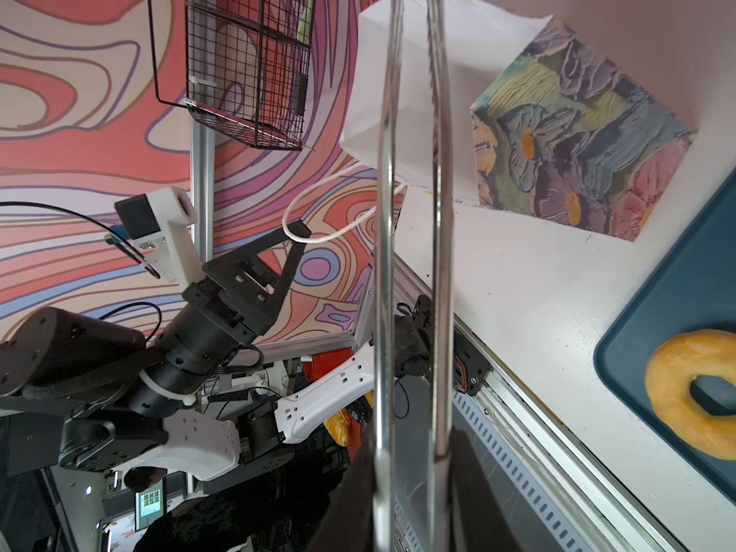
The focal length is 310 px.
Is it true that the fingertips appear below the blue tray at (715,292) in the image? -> yes
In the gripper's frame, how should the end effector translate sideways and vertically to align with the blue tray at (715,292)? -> right 0.287 m, down 0.056 m
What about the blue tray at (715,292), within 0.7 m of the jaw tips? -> yes
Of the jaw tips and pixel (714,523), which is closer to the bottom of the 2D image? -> pixel (714,523)
